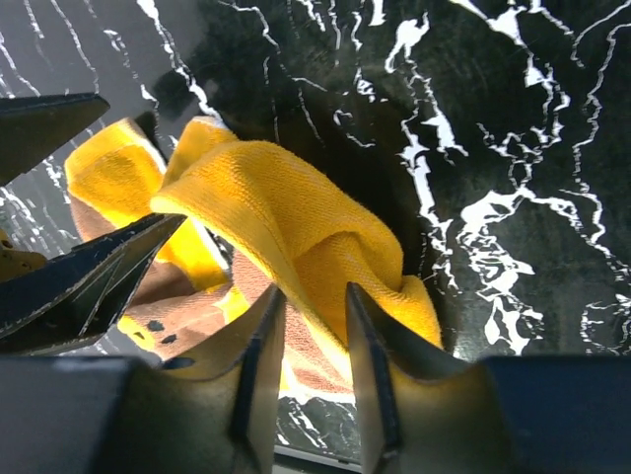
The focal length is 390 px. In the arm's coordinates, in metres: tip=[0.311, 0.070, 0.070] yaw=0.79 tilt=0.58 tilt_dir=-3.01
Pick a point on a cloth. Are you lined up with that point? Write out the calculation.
Cloth: pixel (299, 234)
Going straight down, the gripper lands at: (322, 282)
Gap right in the image: about -0.008 m
Gap up in the image: about 0.021 m
Image right, in the arm's axes = (cos(yaw), sin(yaw)) = (cos(0.79), sin(0.79)) = (0.704, 0.710)
Image up, in the arm's axes = (-sin(yaw), cos(yaw)) = (-0.710, 0.704)
Move = gap right * image right + gap up * image up = -0.008 * (0.704, 0.710) + 0.021 * (-0.710, 0.704) = (-0.021, 0.009) m
Target = tip + move = (0.311, 0.070) + (-0.021, 0.009) = (0.290, 0.079) m
Distance to move = sqrt((-0.021)^2 + 0.009^2) = 0.023 m
Lined up (within 0.02 m)? 0.023 >= 0.02, so no
